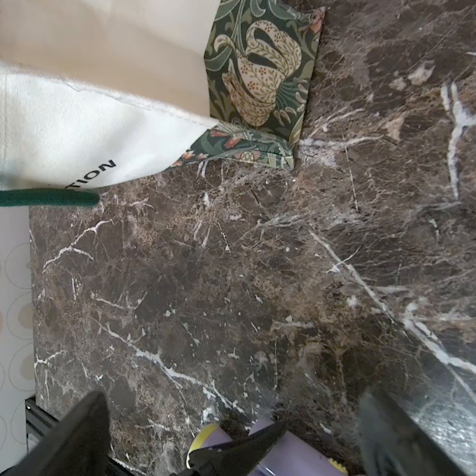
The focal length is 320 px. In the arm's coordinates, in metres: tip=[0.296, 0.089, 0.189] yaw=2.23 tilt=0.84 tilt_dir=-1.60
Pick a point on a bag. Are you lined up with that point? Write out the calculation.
Bag: pixel (98, 60)
Where the gripper would land if it went straight down: (402, 305)
Gap right in the picture: about -0.114 m
Gap up in the picture: about 0.138 m
Picture right, in the arm's axes = (cos(yaw), sin(yaw)) = (cos(2.23), sin(2.23)) = (-0.612, 0.790)
Picture up, in the arm's axes = (-sin(yaw), cos(yaw)) = (-0.790, -0.612)
Move = gap right * picture right + gap up * picture up = -0.114 * (-0.612, 0.790) + 0.138 * (-0.790, -0.612) = (-0.039, -0.175) m
Target = tip + move = (0.296, 0.089) + (-0.039, -0.175) = (0.257, -0.086) m
Length of the move = sqrt((-0.039)^2 + (-0.175)^2) = 0.179 m
Lined up (within 0.02 m)? 0.179 >= 0.02, so no
